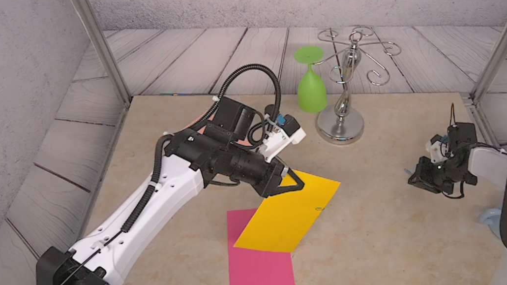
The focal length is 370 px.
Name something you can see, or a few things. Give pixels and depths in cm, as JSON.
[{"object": "green plastic wine glass", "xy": [312, 98], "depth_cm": 101.6}, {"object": "silver metal hanger stand", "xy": [361, 42], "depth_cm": 92.5}]
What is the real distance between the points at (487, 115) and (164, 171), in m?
1.116
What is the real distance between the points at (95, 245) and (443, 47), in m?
1.070
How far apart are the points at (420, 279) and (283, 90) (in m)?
0.692
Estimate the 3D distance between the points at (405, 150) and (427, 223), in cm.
23.1
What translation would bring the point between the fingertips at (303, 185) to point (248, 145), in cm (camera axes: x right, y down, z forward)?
-10.1, -8.1, -5.9
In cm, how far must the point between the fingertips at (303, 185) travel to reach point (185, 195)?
26.8
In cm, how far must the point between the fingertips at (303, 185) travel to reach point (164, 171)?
29.4
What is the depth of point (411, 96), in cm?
124.6
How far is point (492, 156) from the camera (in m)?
0.667
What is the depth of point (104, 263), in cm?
42.2
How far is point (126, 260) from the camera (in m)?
0.443
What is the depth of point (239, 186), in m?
0.669
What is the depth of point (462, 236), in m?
0.923
